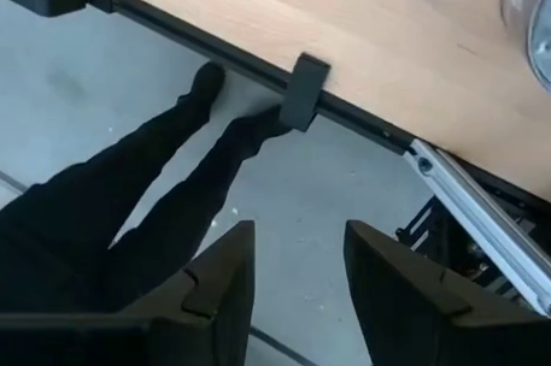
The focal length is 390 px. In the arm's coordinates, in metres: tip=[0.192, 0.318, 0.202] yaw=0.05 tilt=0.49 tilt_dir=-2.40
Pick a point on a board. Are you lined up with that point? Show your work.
Board: at (387, 11)
Going straight down, the gripper lands at: (394, 18)
Error right in the picture ≈ -0.006 m
Error up in the picture ≈ 0.004 m
Picture right, in the arm's axes = (cos(yaw), sin(yaw)) = (cos(0.05), sin(0.05)) = (0.999, 0.050)
Picture up, in the arm's axes = (-sin(yaw), cos(yaw)) = (-0.050, 0.999)
Move = error right · picture right + error up · picture up = -0.006 · (0.999, 0.050) + 0.004 · (-0.050, 0.999) = (-0.006, 0.004) m
New position = tip + move = (0.192, 0.318) + (-0.006, 0.004) = (0.186, 0.322) m
Distance to move = √((-0.006)² + 0.004²) = 0.007 m
Lined up (within 0.02 m)? 0.007 < 0.02, so yes
